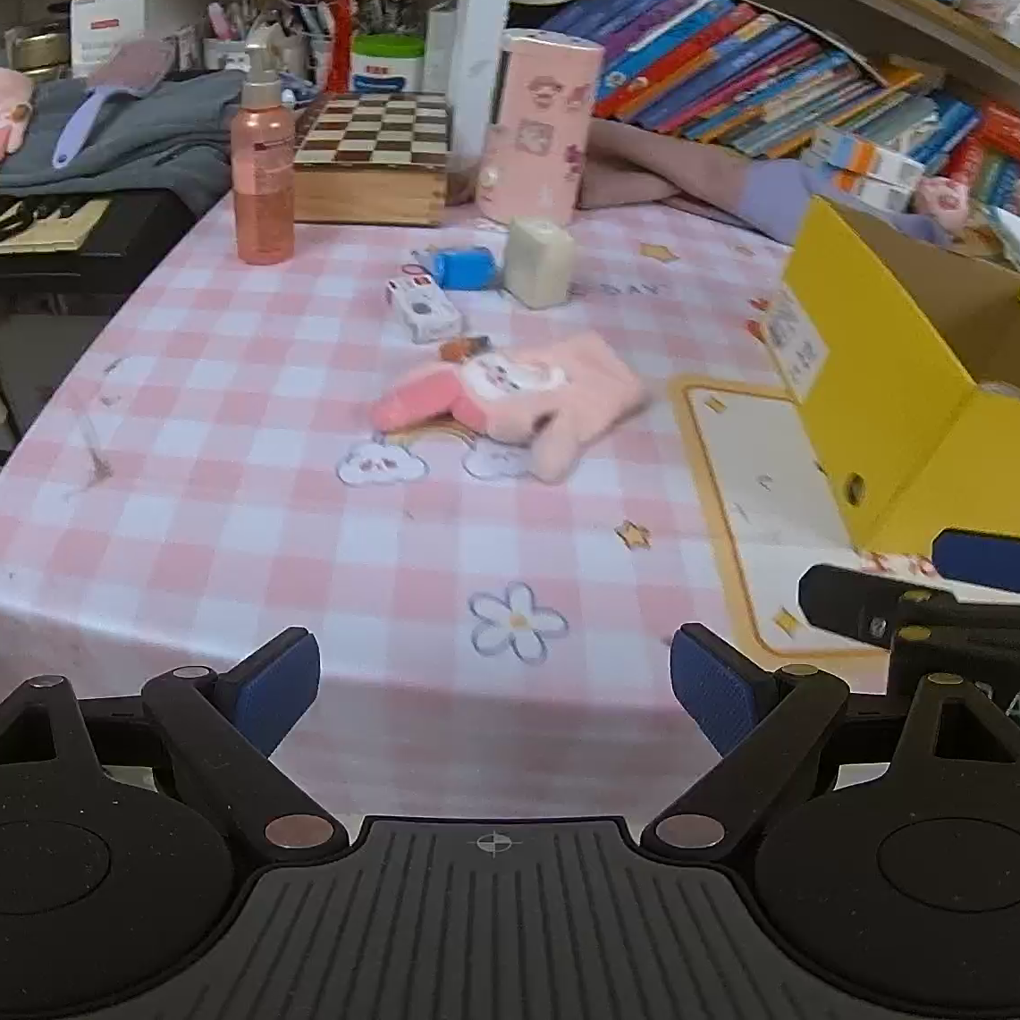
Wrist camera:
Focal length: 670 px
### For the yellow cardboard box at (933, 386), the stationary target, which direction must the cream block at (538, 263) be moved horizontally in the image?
right

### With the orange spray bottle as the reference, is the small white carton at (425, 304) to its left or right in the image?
right

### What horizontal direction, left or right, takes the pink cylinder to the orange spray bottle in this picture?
left

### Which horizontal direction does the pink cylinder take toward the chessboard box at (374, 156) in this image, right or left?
left

